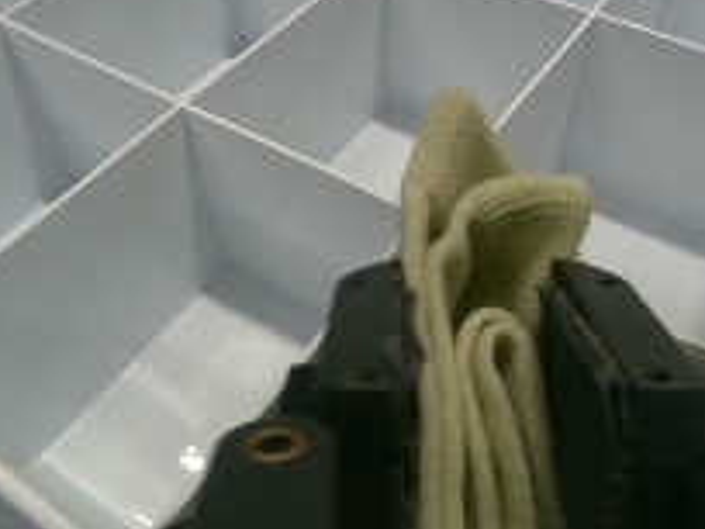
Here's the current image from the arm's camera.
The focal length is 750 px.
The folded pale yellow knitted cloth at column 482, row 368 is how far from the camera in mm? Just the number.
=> 79
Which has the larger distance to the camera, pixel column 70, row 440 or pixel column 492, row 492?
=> pixel column 70, row 440
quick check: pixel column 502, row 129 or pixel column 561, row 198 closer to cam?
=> pixel column 561, row 198
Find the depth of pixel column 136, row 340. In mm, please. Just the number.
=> 188
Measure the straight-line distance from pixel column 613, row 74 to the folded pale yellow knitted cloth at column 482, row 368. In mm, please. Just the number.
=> 133
